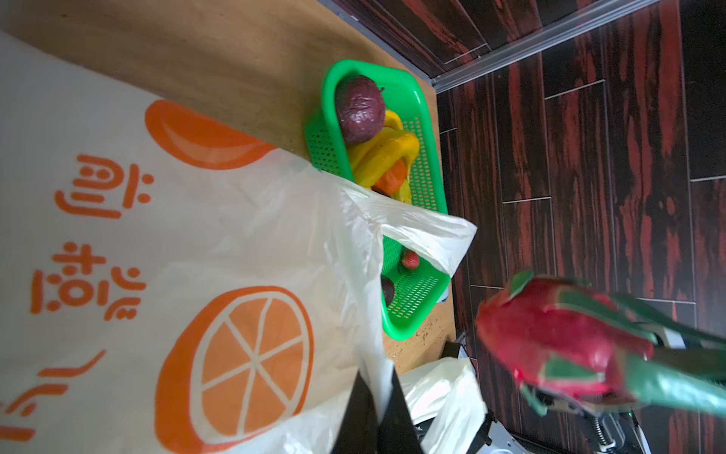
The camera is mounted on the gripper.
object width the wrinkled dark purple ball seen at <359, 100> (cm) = 6.0
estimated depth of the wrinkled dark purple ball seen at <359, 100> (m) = 0.299
